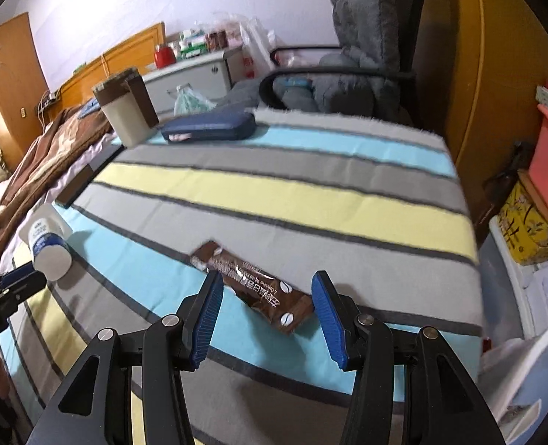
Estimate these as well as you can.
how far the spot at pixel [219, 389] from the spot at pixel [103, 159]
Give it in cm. 41.5 centimeters
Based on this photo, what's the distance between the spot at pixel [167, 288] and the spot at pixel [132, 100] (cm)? 32.4 centimeters
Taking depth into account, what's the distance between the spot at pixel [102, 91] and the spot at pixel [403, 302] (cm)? 44.6 centimeters
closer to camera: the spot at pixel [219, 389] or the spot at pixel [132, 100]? the spot at pixel [219, 389]
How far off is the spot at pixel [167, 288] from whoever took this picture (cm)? 15.2 centimeters
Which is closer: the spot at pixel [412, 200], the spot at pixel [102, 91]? the spot at pixel [412, 200]
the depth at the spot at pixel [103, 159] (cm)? 32.1 centimeters
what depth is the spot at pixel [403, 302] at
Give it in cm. 12.3 centimeters
